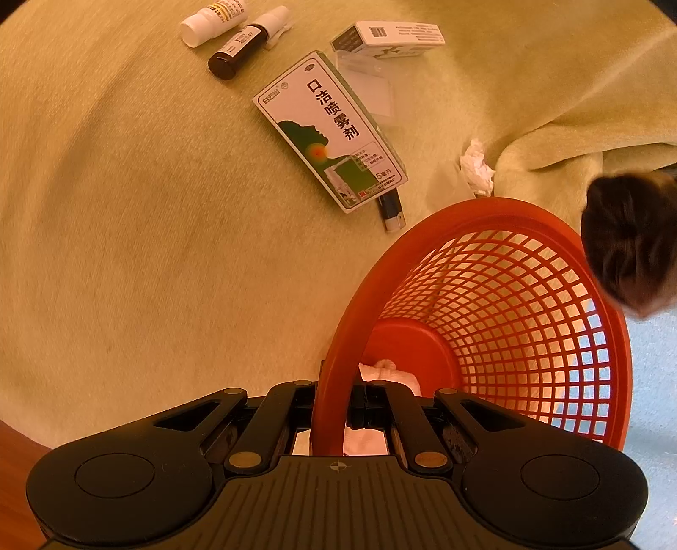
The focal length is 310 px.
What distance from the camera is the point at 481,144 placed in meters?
0.337

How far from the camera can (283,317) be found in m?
0.241

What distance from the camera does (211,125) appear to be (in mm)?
187

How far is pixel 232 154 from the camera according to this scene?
19.9cm

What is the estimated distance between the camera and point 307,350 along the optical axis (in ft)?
0.844

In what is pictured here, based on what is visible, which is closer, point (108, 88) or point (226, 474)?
point (226, 474)

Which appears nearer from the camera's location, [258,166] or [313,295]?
[258,166]

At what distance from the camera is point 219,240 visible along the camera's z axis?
20.5 cm

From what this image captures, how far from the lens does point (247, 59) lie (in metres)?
0.186

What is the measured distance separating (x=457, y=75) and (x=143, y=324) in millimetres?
435

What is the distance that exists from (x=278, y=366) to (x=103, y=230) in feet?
0.552

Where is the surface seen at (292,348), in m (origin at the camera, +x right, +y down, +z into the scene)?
(-0.031, 0.046, 0.249)

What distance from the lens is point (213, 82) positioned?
179 millimetres

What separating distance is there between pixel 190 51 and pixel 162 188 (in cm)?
11.3

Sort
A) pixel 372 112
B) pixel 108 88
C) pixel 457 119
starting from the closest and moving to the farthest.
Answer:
1. pixel 108 88
2. pixel 372 112
3. pixel 457 119

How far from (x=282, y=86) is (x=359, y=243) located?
0.489 feet

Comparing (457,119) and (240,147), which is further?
(457,119)

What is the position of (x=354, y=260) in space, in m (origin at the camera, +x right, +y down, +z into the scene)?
(0.021, -0.029, 0.272)

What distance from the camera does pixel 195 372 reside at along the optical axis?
0.676 ft

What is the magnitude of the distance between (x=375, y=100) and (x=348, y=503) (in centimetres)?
30.6

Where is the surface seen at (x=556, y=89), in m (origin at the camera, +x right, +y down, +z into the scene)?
(0.268, -0.241, 0.233)

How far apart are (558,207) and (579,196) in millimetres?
33

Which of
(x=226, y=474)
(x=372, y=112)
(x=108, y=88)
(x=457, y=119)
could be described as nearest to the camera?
(x=226, y=474)
